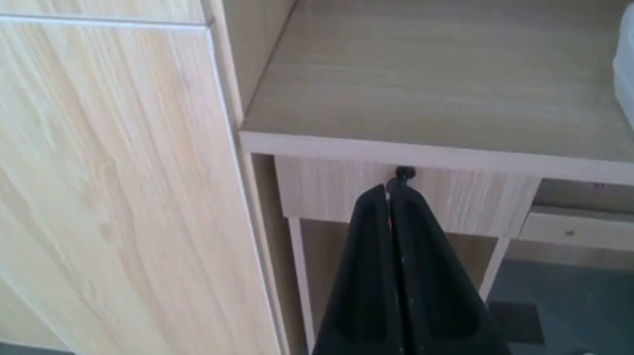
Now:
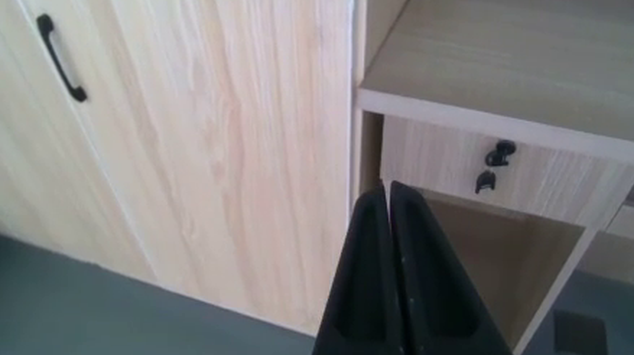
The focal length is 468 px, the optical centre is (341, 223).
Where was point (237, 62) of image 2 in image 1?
[98, 118]
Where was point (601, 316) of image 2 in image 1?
[532, 301]
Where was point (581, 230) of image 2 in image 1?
[494, 240]
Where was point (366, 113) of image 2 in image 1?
[254, 155]
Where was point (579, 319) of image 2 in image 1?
[513, 307]
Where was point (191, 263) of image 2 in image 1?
[101, 326]
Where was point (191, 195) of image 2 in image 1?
[83, 259]
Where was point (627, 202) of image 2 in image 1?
[533, 209]
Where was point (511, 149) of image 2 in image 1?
[411, 174]
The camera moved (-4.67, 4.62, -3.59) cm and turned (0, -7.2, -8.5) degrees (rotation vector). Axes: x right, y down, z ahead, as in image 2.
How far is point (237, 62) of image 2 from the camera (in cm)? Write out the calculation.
Same point in image 1: (98, 118)
Lens distortion: small
Corrected for the turn = (98, 118) rotated by (0, 7.2, 8.5) degrees = (185, 95)
Disparity in x = 185 - 237 = -52 px
Pixels from centre = 185 - 341 = -156 px
Depth = (focal length · move right - pixels from centre · move ahead) / disparity = (468 · (-4.67) - (-156) · (-3.59)) / (-52) = (-2185.56 - 560.04) / (-52) = -2745.6 / (-52) = 52.8 cm
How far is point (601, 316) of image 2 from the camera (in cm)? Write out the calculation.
Same point in image 1: (532, 301)
Lens distortion: small
Corrected for the turn = (532, 301) rotated by (0, 7.2, 8.5) degrees = (590, 339)
Disparity in y = 339 - 316 = 23 px
Pixels from centre = 339 - 223 = 116 px
Depth = (focal length · move down - pixels from centre · move ahead) / disparity = (468 · 4.62 - 116 · (-3.59)) / 23 = (2162.16 - (-416.44)) / 23 = 2578.6 / 23 = 112.1 cm
